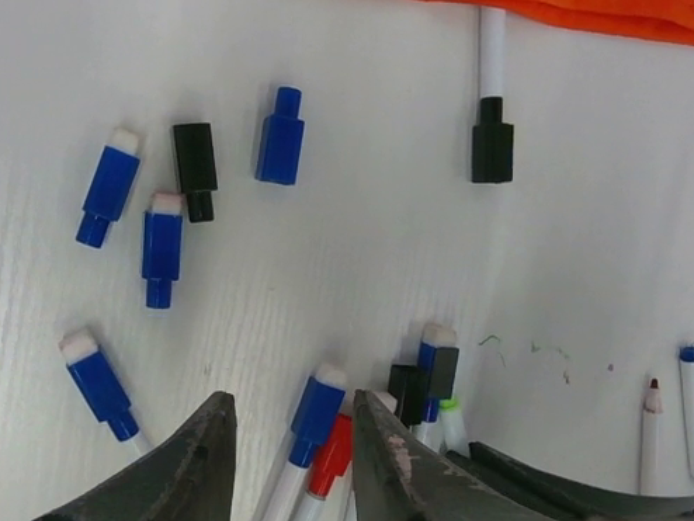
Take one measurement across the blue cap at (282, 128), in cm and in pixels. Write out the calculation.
Physical size ≈ 3.4 cm
Endpoints: (275, 183), (289, 87)
Size in pixels = sqrt((289 - 275)^2 + (183 - 87)^2) = 97 px
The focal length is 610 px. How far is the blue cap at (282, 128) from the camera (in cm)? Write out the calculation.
Depth = focal length * physical size / size in pixels = 610 * 3.4 / 97 = 21.4 cm
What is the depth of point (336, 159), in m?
0.232
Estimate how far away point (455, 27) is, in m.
0.238
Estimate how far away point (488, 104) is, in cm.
23.9
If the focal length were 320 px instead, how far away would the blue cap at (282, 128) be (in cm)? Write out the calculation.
Depth = focal length * physical size / size in pixels = 320 * 3.4 / 97 = 11.2 cm
